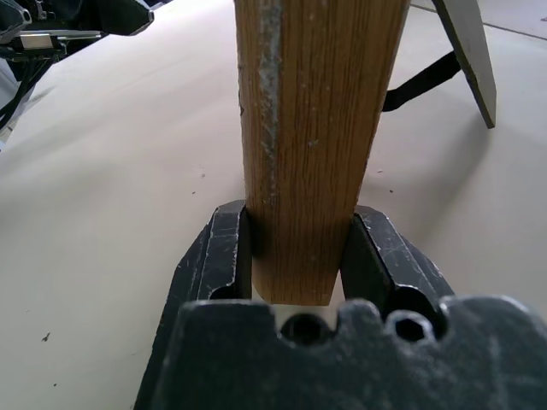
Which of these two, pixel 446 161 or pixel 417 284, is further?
pixel 446 161

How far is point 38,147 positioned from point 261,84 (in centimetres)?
35.7

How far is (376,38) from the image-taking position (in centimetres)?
6.2

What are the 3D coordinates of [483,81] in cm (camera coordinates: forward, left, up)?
(13.0, -8.3, 4.8)

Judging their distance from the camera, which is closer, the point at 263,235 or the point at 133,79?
the point at 263,235

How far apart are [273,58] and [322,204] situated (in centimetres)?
3.5

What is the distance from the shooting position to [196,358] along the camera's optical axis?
0.05 meters

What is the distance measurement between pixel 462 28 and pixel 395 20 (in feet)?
0.22

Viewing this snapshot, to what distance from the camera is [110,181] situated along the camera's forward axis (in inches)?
9.15

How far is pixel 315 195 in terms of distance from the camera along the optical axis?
7.9 centimetres

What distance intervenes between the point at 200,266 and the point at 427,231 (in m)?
0.08

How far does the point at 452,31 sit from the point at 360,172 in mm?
62

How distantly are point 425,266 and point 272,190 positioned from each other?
37mm

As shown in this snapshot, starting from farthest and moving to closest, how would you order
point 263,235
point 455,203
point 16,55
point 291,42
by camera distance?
1. point 16,55
2. point 455,203
3. point 263,235
4. point 291,42

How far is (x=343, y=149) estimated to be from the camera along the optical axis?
72 millimetres

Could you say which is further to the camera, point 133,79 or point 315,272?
point 133,79

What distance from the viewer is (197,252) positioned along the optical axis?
0.07 m

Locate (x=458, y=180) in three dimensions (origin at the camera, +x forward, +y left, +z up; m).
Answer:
(0.131, -0.074, 0.009)

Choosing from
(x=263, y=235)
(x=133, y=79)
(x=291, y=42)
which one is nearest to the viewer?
(x=291, y=42)

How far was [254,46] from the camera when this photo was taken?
65 mm

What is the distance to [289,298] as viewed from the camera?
11.0cm

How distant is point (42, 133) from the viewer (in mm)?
360

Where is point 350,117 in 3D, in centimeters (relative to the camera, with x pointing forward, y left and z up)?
(6.9, -1.7, 1.8)
